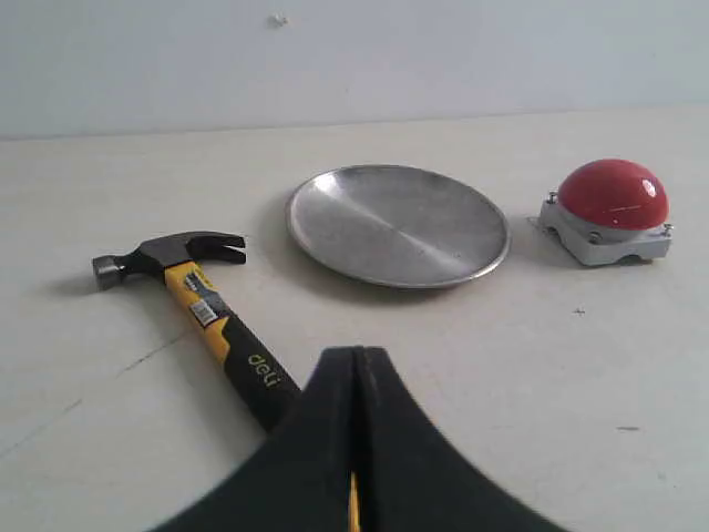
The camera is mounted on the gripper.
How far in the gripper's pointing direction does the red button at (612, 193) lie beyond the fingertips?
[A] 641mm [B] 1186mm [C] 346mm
[C]
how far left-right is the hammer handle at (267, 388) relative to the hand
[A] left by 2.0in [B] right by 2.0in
[A]
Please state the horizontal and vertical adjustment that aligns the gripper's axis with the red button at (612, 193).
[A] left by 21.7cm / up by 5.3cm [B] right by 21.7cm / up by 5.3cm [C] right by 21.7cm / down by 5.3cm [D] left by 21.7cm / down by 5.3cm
[C]
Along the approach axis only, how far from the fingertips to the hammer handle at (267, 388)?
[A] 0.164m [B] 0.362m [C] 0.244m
[A]
